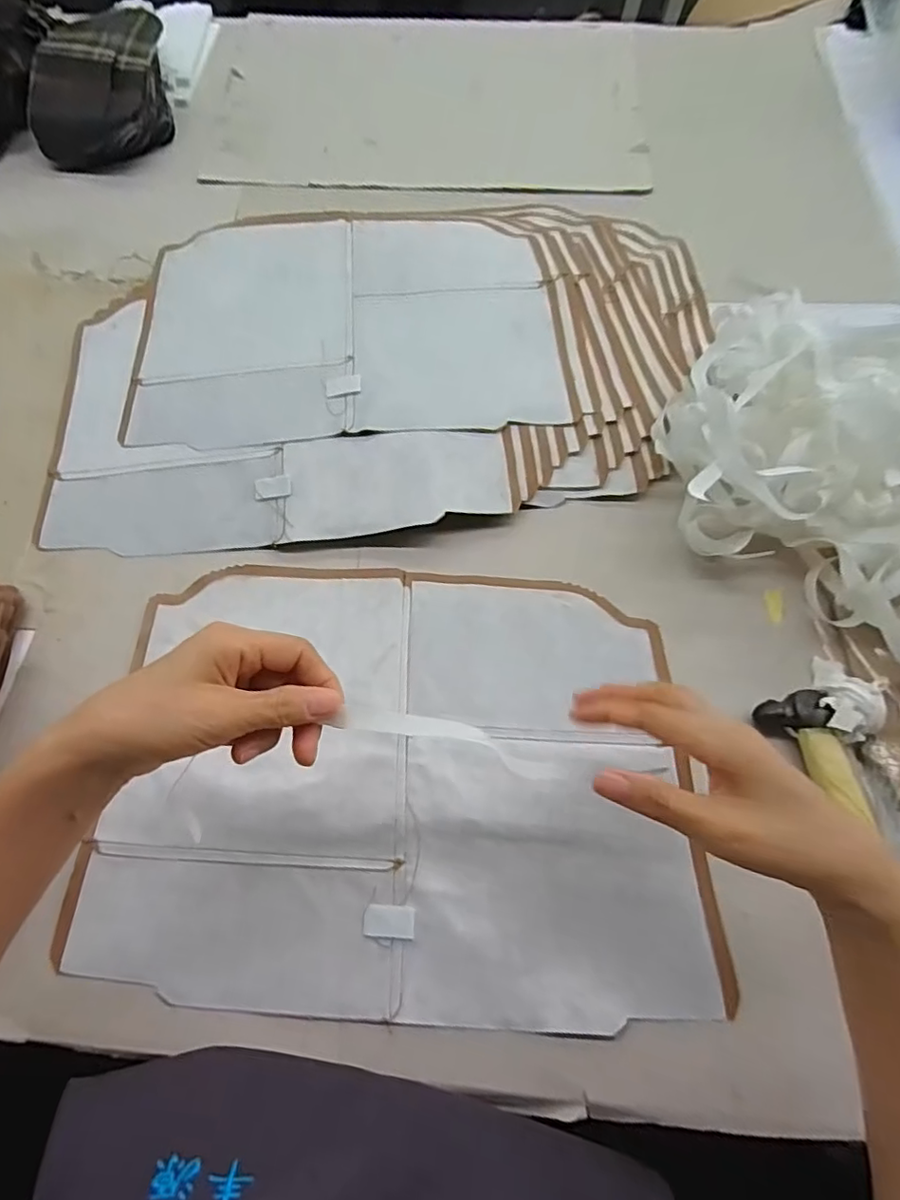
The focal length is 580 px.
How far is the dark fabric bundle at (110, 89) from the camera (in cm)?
70.7
